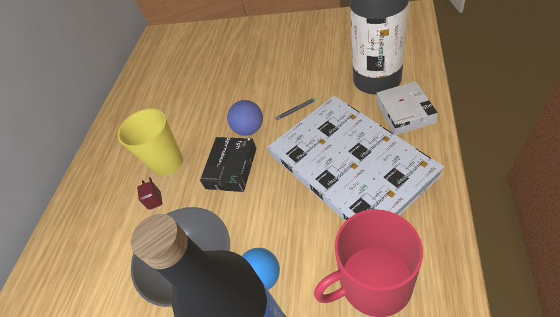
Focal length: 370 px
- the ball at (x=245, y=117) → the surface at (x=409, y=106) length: 27 cm
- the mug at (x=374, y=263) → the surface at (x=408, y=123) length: 23 cm
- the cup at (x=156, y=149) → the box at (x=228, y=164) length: 12 cm
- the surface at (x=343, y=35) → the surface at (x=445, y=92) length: 25 cm
